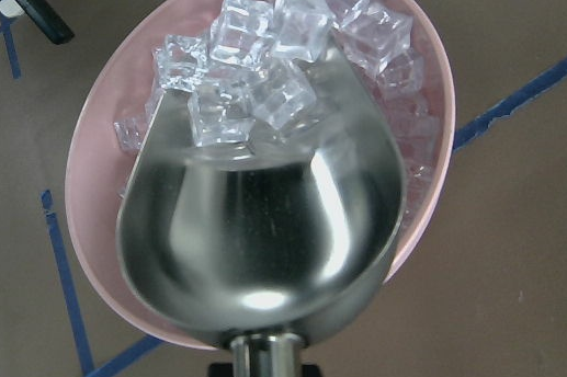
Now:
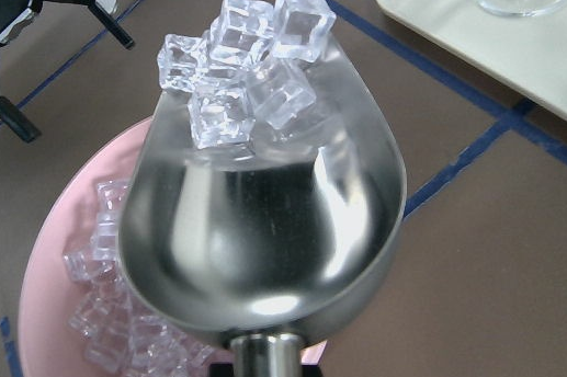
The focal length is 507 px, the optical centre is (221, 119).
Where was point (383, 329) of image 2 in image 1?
[472, 229]
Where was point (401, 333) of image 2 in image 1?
[495, 235]
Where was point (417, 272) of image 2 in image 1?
[521, 170]
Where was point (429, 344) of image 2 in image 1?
[528, 249]
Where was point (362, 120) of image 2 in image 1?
moved
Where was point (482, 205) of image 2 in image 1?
out of view
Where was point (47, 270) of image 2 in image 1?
[96, 136]
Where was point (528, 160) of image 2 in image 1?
out of view
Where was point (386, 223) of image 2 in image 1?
on the gripper
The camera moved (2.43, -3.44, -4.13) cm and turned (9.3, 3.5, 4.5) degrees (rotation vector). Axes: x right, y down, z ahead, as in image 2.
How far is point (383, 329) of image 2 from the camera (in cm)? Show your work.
Same point in image 1: (472, 229)
Lens distortion: small
With the camera's turn undone = (472, 229) rotated by (-9.3, -3.5, -4.5) degrees = (456, 295)
Parallax in x = 456 − 383 = 73 px
Pixels from centre = 456 − 221 = 235 px
Depth = (focal length × move right − pixels from centre × move ahead) / parallax = (507 × 2.43 − 235 × (-4.13)) / 73 = (1232.01 − (-970.55)) / 73 = 2202.56 / 73 = 30.2 cm
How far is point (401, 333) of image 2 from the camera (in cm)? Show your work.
Same point in image 1: (495, 235)
Lens distortion: small
With the camera's turn undone = (495, 235) rotated by (-9.3, -3.5, -4.5) degrees = (480, 299)
Parallax in x = 480 − 401 = 79 px
Pixels from centre = 480 − 221 = 259 px
Depth = (focal length × move right − pixels from centre × move ahead) / parallax = (507 × 2.43 − 259 × (-4.13)) / 79 = (1232.01 − (-1069.67)) / 79 = 2301.68 / 79 = 29.1 cm
